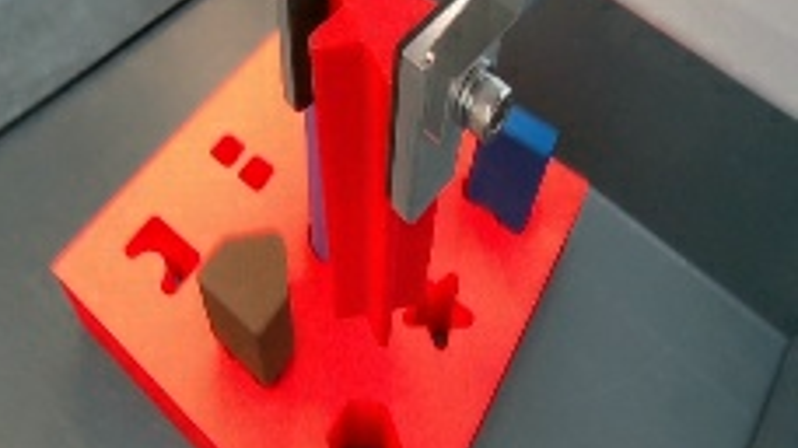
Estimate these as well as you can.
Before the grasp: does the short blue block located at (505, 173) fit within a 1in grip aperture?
no
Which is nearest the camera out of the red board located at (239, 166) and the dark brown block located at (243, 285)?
the dark brown block
